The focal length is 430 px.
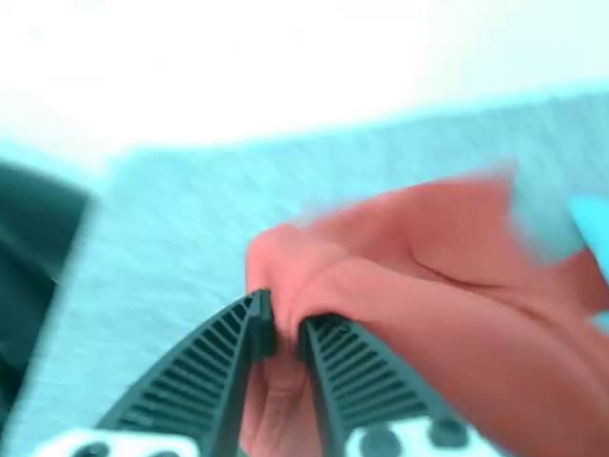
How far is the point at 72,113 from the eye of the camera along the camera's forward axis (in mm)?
488

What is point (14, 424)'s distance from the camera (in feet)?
1.329

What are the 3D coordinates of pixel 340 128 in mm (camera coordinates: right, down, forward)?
(36, -100, 434)

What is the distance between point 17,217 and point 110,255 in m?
0.176

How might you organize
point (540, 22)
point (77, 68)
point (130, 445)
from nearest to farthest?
point (130, 445), point (540, 22), point (77, 68)

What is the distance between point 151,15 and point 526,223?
0.349 m

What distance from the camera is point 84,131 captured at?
0.513 metres

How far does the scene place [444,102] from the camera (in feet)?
1.326

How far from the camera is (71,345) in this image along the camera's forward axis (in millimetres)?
426

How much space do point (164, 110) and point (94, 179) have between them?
0.191m

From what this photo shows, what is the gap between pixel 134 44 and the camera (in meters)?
0.400

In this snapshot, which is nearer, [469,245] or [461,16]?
[469,245]

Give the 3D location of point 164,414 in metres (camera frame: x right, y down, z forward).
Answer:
(-0.027, 0.035, 0.082)

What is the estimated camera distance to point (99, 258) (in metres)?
0.468

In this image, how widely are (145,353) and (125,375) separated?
1.00 inches

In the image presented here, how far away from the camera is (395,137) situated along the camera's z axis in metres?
0.406

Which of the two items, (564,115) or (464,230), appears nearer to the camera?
(464,230)
